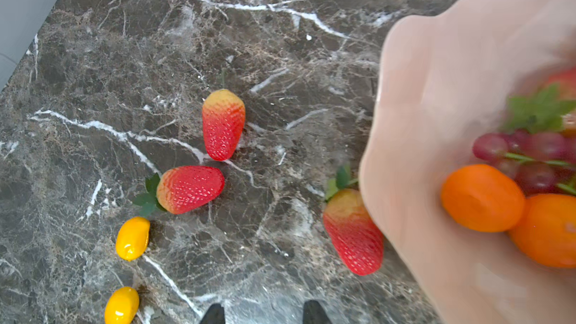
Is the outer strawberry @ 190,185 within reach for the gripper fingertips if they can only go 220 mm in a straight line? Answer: Yes.
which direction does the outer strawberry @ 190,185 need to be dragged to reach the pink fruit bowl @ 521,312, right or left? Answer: right
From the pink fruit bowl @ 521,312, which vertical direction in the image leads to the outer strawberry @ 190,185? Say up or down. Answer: up
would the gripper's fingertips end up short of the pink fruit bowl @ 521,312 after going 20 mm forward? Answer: Yes.
